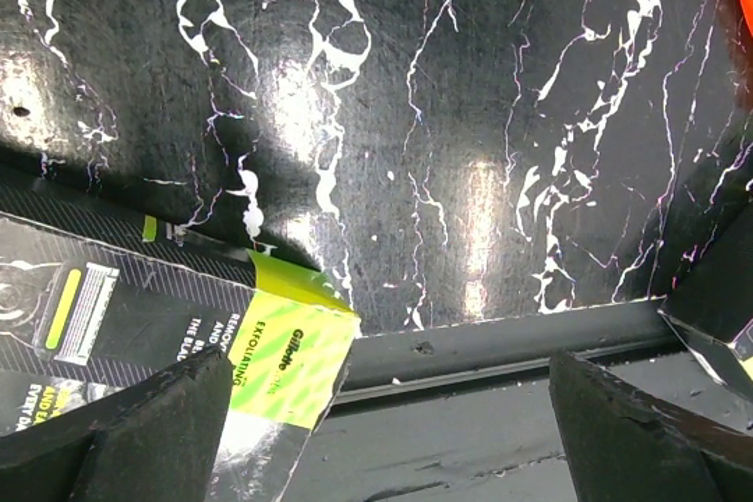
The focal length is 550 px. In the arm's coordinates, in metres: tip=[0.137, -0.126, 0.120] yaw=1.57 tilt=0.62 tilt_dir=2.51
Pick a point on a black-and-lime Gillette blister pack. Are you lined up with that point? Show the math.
Black-and-lime Gillette blister pack: at (81, 296)
Going straight down, the gripper lands at: (300, 247)
Error right in the picture ≈ -0.082 m
Error up in the picture ≈ 0.008 m (measured parallel to the ground, though from here the point appears below the landing spot)
Picture right, in the arm's axes = (cos(yaw), sin(yaw)) = (cos(1.57), sin(1.57)) = (0.001, 1.000)
Picture up, in the arm's axes = (-sin(yaw), cos(yaw)) = (-1.000, 0.001)
Move = error right × picture right + error up × picture up = -0.082 × (0.001, 1.000) + 0.008 × (-1.000, 0.001) = (-0.008, -0.082) m
New position = tip + move = (0.137, -0.126) + (-0.008, -0.082) = (0.129, -0.208) m
Distance to move = √((-0.008)² + (-0.082)²) = 0.082 m
Lined up (within 0.02 m)? 0.082 ≥ 0.02, so no
